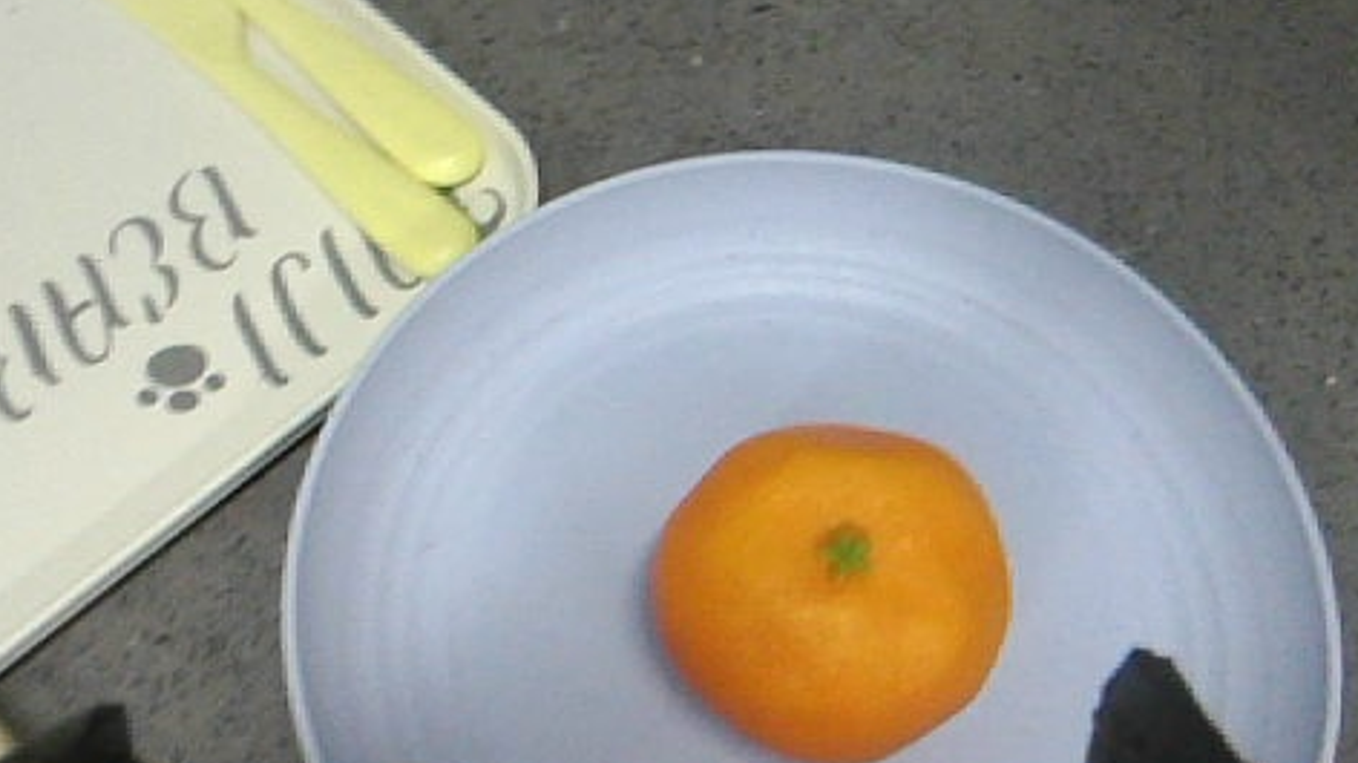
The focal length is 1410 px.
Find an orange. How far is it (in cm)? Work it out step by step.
Pixel: (832, 588)
Edge pixels: (714, 464), (959, 709)
Span in the image = √((959 - 714)² + (709 - 464)²) = 346 px
Actual span ≈ 6.8 cm
Distance = focal length · actual span / span in the image = 1410 · 6.8 / 346 = 27.7 cm
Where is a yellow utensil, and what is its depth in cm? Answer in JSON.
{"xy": [389, 116], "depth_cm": 37.8}
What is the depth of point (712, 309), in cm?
35.4
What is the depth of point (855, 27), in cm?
40.3
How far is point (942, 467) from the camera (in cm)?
28.6
